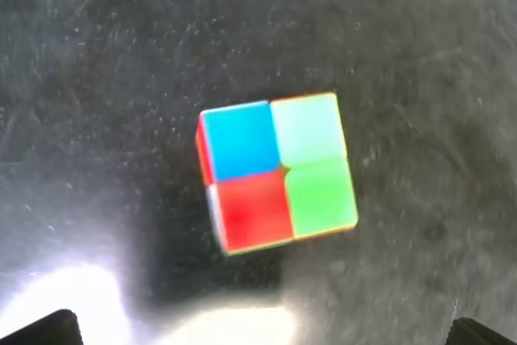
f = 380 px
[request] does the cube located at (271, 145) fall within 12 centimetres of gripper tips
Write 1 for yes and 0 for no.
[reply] 1
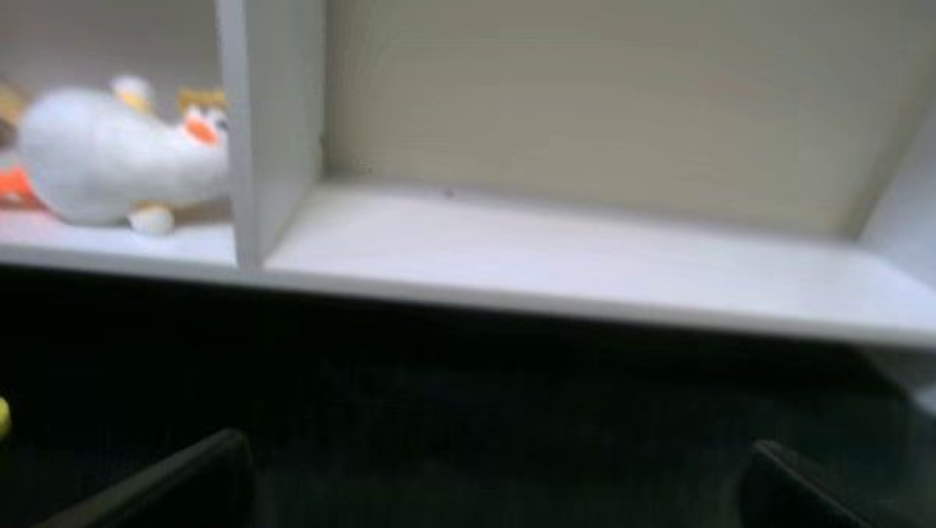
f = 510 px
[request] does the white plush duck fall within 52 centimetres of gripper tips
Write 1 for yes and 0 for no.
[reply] 1
